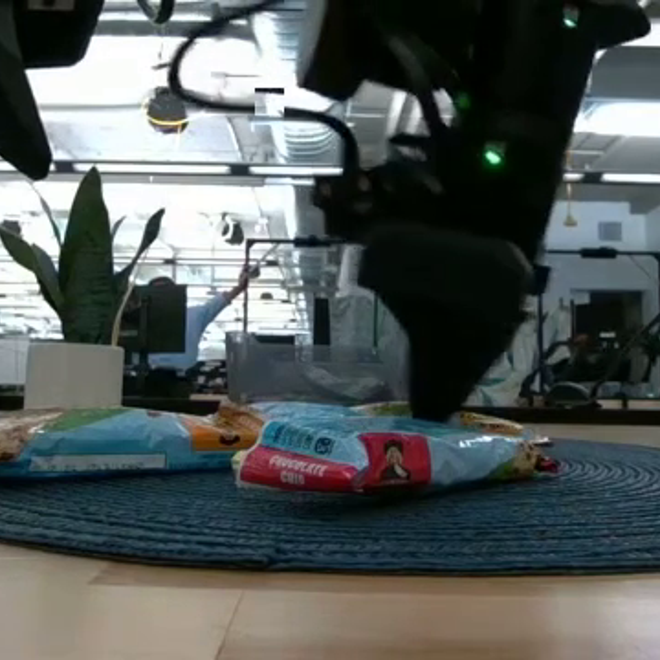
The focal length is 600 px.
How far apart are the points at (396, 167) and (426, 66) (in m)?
0.046
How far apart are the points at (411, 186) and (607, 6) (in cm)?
11.1
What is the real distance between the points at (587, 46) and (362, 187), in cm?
11.2
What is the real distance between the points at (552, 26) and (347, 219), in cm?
11.7
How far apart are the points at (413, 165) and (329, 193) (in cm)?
4.2
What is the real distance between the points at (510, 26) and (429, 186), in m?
0.072
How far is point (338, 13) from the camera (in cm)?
23.1
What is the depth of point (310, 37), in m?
0.246
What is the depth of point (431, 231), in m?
0.209
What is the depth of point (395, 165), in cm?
27.7
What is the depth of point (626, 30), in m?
0.267
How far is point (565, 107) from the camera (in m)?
0.256
